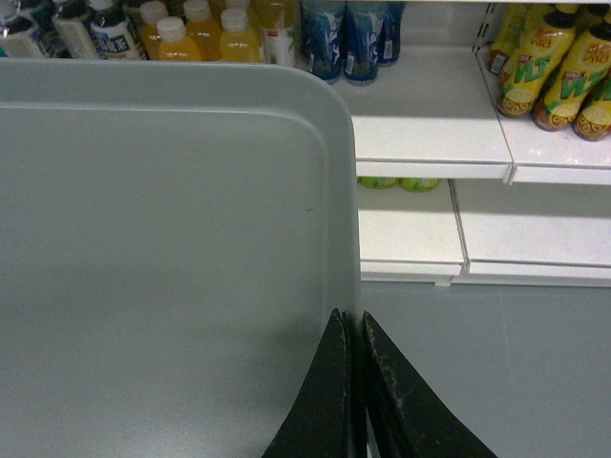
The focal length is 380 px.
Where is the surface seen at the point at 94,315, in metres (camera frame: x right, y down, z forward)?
(-0.063, 0.023, 0.109)

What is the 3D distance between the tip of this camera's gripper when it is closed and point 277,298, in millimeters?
23

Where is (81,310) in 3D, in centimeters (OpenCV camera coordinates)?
(-6.7, 2.2, 11.0)

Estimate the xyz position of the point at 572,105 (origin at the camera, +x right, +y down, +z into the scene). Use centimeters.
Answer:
(44.9, -22.6, 65.7)

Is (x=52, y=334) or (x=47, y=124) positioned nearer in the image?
(x=52, y=334)

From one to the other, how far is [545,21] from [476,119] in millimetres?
181

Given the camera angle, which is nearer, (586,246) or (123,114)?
(123,114)

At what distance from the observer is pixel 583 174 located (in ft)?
2.185

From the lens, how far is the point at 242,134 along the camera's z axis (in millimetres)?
147

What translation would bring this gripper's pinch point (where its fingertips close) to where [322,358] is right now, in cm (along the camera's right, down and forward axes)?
(-0.7, 0.2, -2.3)

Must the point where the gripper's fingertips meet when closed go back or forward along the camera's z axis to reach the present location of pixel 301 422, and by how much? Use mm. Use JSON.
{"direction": "back", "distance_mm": 38}

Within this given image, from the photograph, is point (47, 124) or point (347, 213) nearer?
point (347, 213)

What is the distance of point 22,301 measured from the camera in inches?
4.42

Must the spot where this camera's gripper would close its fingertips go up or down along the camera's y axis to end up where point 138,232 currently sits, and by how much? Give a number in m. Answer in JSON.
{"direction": "up", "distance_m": 0.024}

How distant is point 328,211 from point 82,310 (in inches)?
3.14

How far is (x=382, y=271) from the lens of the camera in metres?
0.872

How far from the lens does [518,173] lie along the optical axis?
67.0 centimetres

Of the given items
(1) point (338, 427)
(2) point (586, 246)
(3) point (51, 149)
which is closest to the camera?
(1) point (338, 427)

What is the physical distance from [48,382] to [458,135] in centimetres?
72.6

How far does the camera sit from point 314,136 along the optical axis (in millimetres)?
144

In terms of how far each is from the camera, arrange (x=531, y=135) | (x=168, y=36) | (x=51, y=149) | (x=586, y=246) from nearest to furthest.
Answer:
(x=51, y=149), (x=168, y=36), (x=531, y=135), (x=586, y=246)

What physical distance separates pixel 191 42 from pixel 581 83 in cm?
63.4

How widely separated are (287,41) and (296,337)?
758mm

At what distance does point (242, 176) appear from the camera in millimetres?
138

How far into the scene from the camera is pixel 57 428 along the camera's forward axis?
94mm

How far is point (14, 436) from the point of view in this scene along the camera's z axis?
94 millimetres

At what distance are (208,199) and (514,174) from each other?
26.48 inches
